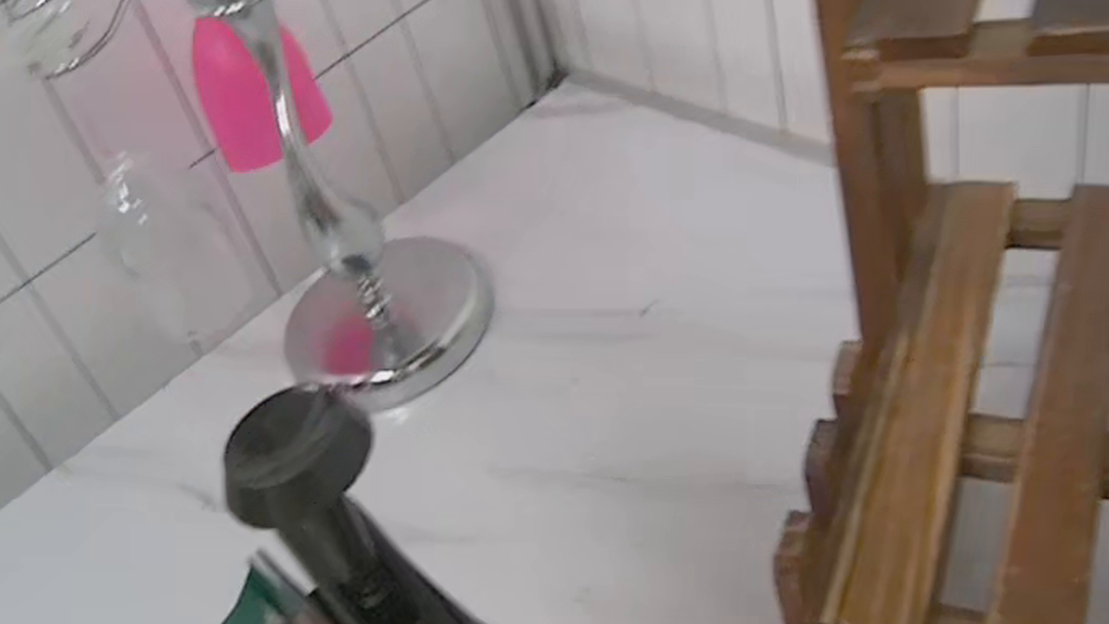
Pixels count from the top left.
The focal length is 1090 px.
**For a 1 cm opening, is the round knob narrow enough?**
No

